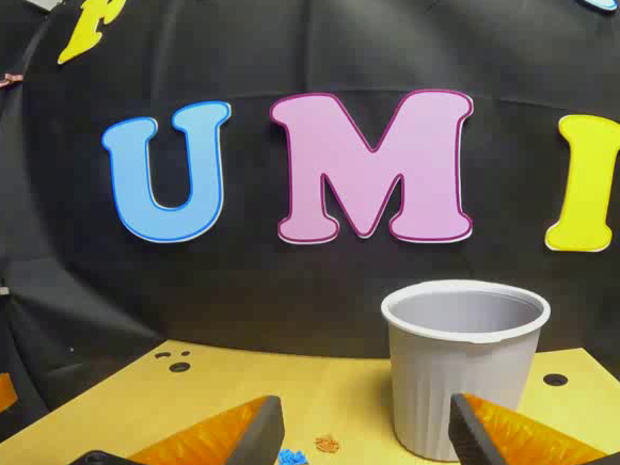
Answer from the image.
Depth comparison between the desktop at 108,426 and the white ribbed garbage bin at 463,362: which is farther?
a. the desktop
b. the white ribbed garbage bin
a
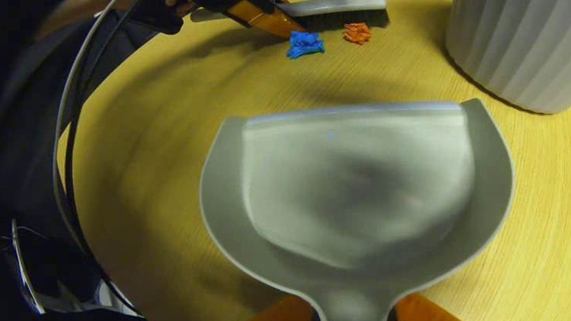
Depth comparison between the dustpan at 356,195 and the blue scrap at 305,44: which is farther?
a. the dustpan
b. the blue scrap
b
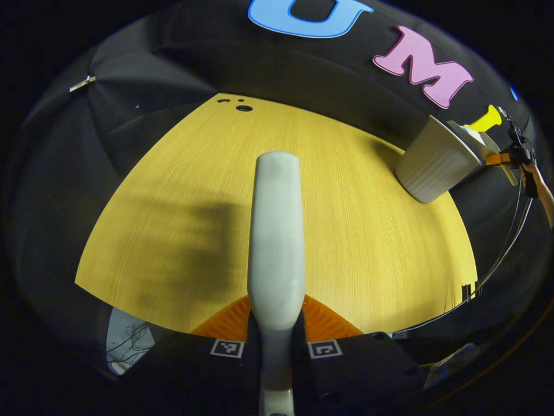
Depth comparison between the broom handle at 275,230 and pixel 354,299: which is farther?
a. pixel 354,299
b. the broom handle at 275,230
a
